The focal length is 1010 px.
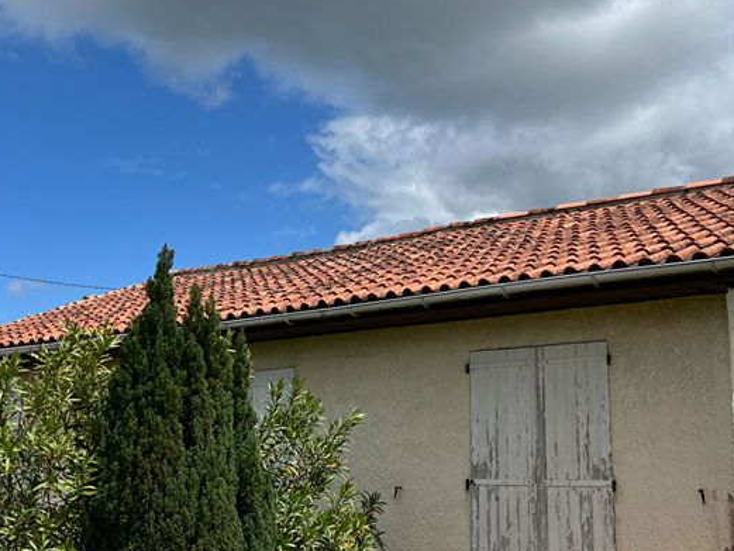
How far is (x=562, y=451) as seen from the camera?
8184 millimetres

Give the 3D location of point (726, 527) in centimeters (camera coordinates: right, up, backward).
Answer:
(261, -183, -724)

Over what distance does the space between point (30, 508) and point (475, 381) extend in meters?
3.69

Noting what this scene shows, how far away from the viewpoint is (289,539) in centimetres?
755

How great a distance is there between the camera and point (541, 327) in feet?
27.7

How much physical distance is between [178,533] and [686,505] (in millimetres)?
3679

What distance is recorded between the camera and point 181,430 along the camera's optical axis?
6.98 metres

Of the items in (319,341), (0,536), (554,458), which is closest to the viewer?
(0,536)

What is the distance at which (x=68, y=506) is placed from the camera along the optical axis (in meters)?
7.15

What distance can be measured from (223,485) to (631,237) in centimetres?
419

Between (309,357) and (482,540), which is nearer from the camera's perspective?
(482,540)

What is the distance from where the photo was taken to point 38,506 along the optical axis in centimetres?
715

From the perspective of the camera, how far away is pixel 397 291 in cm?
897

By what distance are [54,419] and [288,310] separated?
9.55ft

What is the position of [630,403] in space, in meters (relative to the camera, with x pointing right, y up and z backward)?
(2.08, -1.01, -7.85)

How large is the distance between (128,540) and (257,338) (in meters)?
4.04

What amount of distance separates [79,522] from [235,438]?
1.17 meters

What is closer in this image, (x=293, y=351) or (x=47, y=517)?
(x=47, y=517)

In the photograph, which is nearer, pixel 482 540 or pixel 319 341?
pixel 482 540

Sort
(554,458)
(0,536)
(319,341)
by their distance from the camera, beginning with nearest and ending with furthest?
(0,536)
(554,458)
(319,341)

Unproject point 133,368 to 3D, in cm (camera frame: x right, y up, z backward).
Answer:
(-163, -65, -723)

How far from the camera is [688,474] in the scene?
7.47m

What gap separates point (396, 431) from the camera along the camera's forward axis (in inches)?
364
